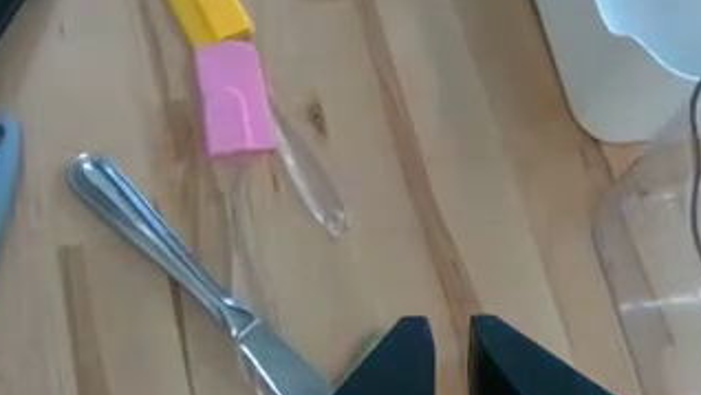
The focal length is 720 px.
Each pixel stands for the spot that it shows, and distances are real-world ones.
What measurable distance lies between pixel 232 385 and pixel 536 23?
258 mm

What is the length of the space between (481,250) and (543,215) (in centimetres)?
4.0

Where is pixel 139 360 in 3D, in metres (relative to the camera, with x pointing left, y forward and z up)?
(0.088, 0.305, -0.069)

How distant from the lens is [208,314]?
0.317m

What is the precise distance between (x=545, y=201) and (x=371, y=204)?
0.301ft

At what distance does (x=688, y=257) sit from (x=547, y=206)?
81mm

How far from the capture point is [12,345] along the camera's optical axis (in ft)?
0.984

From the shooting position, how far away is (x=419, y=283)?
338 mm

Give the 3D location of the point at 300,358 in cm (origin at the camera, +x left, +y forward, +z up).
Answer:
(2.1, 31.2, -7.0)

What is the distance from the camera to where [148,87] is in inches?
13.93

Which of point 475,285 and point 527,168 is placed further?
point 527,168

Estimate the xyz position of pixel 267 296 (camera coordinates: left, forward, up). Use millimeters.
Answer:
(37, 324, -45)

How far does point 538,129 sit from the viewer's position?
0.381 m

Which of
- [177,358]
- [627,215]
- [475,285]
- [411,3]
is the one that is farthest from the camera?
[411,3]

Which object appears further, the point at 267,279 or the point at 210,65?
the point at 210,65

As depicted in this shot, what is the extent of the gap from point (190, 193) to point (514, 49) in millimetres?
193

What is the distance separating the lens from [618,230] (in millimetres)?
366

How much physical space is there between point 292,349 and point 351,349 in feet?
0.089

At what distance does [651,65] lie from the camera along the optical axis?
0.324 metres

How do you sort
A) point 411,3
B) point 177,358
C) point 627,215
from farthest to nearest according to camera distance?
point 411,3 → point 627,215 → point 177,358

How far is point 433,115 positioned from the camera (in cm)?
37.3

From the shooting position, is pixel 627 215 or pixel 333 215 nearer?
pixel 333 215

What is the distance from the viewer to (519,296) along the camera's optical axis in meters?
0.344
